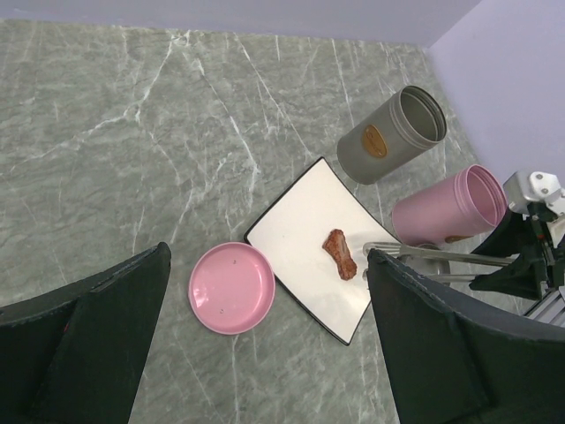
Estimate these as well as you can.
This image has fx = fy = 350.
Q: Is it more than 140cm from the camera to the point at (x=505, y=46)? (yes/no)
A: No.
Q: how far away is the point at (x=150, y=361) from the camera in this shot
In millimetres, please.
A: It's about 385mm away.
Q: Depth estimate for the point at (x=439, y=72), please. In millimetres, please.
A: Roughly 932mm.
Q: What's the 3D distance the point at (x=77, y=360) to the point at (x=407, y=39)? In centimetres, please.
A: They're about 99.9cm apart.
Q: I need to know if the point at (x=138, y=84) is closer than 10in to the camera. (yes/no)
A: No.
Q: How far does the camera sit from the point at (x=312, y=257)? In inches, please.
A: Roughly 20.5in from the viewpoint.
